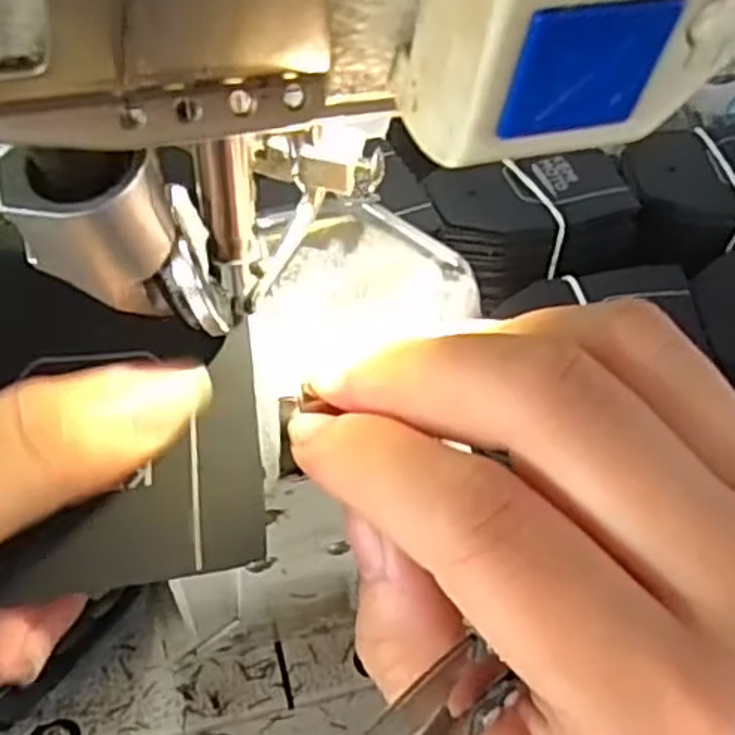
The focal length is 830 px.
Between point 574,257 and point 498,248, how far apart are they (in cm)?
3.1

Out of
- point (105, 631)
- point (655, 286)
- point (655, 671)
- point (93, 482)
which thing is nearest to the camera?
point (655, 671)

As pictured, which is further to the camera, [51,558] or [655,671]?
[51,558]

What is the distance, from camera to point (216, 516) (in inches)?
5.57

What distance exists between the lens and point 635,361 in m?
0.123

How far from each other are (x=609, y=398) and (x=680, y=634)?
33 mm

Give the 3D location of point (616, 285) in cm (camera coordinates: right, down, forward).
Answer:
(9.1, -3.0, 30.3)

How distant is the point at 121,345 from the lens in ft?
0.519

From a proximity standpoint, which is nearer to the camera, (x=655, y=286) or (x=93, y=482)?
(x=93, y=482)

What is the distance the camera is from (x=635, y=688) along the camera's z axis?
0.356ft

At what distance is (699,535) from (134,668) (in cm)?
22.6

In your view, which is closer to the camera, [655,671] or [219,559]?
[655,671]

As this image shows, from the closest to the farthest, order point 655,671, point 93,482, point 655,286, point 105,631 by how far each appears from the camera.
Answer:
point 655,671, point 93,482, point 105,631, point 655,286

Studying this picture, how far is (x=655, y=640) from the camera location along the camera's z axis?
11.1cm

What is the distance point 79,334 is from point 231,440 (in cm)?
3.6

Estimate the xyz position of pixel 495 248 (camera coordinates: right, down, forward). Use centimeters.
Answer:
(5.0, -4.6, 32.2)

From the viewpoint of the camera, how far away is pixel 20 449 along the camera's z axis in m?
0.123

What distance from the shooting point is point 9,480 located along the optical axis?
12.2 centimetres

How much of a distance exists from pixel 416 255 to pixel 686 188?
212 mm

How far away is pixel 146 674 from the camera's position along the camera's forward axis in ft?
0.928

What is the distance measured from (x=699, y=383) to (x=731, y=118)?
11.97 inches

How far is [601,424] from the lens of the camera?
0.376 feet

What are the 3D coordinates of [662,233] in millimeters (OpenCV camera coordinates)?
(119, -54, 338)
